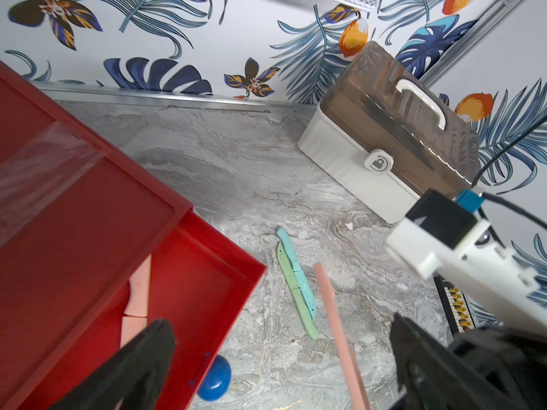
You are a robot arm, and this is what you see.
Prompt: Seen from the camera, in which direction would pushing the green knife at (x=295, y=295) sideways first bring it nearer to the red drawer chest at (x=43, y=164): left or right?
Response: left

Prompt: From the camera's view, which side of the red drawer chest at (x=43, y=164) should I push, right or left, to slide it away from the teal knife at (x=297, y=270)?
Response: right

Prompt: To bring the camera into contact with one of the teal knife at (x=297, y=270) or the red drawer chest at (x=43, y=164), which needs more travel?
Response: the teal knife

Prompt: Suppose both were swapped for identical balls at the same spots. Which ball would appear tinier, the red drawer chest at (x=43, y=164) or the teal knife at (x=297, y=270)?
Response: the teal knife

